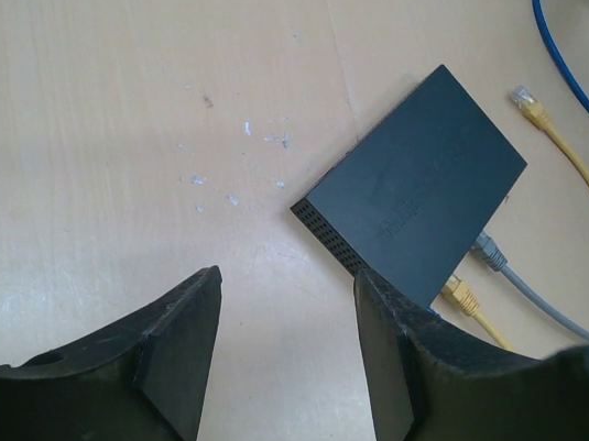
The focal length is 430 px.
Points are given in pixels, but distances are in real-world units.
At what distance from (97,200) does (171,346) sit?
0.504 feet

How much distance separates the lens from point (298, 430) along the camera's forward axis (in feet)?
0.76

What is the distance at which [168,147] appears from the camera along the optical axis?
248mm

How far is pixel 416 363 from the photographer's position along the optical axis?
0.07m

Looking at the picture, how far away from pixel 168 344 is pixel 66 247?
0.15 metres

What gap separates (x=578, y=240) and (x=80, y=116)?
1.233 ft

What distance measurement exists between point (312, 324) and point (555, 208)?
0.24 meters

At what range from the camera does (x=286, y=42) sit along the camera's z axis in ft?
0.97

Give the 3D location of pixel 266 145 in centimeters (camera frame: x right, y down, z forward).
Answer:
(-1.7, -4.6, 27.0)

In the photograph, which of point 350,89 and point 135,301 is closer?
point 135,301

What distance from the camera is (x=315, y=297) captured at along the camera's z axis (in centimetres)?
25.5

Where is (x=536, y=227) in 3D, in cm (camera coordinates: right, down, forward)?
(19.2, 0.5, 33.5)

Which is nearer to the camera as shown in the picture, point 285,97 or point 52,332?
point 52,332

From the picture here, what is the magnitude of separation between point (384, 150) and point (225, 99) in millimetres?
104

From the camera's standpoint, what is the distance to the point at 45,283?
0.21 metres

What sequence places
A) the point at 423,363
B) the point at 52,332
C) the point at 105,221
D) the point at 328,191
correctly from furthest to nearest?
the point at 328,191, the point at 105,221, the point at 52,332, the point at 423,363

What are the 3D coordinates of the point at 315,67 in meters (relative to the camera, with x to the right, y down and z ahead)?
(0.015, -0.105, 0.299)

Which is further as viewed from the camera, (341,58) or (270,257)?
(341,58)

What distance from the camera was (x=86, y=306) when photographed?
0.697 ft

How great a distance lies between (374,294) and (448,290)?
18.0cm

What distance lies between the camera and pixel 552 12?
41.7 cm

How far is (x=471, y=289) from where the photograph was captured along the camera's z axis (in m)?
0.30

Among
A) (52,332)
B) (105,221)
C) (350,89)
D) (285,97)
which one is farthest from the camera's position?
(350,89)
